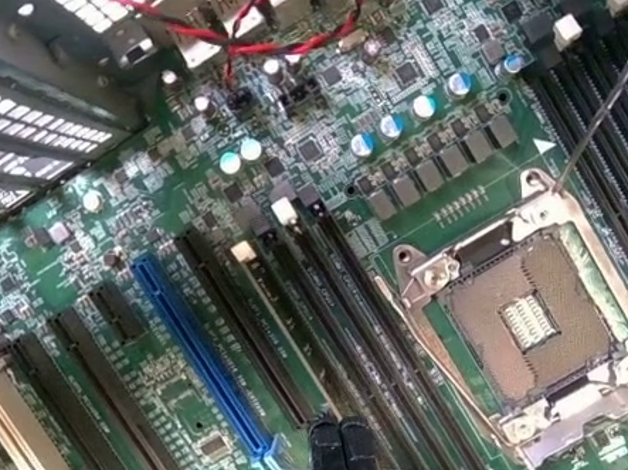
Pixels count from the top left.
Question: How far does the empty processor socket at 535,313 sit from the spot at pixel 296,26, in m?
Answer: Somewhere around 0.14m.

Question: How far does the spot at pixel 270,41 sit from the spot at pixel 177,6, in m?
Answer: Somewhere around 0.04m.

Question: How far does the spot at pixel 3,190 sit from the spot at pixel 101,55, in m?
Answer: Somewhere around 0.06m.

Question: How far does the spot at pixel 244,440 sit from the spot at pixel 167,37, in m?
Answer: Somewhere around 0.15m.

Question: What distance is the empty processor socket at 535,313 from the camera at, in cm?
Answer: The empty processor socket at 535,313 sits about 22cm away.

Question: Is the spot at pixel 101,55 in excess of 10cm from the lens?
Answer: yes

